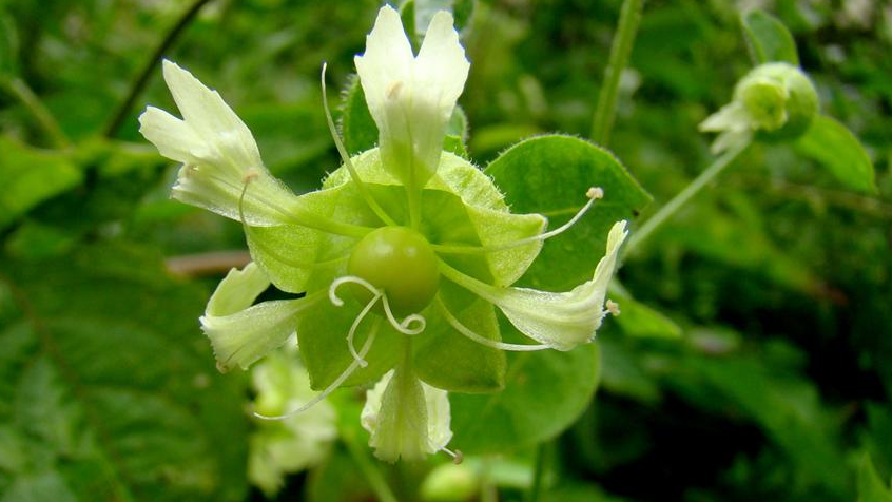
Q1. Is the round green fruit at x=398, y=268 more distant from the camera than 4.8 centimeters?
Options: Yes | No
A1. Yes

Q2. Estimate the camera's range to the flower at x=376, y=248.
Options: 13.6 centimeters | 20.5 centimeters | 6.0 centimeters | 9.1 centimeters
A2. 9.1 centimeters

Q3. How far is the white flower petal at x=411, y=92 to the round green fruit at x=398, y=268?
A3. 1.2 centimeters.

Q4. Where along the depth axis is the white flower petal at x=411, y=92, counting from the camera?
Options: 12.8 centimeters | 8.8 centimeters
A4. 8.8 centimeters

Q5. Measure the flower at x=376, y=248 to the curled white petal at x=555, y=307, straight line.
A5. 1.3 centimeters.

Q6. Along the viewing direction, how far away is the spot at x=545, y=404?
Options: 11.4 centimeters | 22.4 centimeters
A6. 11.4 centimeters

